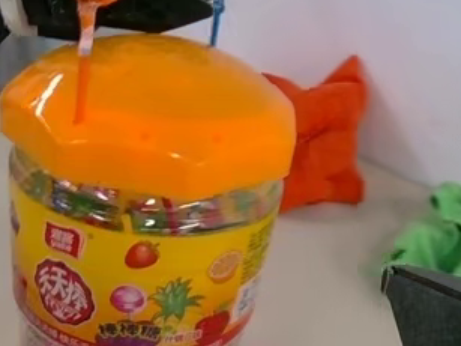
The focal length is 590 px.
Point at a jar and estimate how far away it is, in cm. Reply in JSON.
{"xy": [146, 200], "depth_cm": 26.2}
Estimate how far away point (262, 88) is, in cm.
28.5
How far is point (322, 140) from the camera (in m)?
0.642
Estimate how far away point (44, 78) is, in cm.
27.6
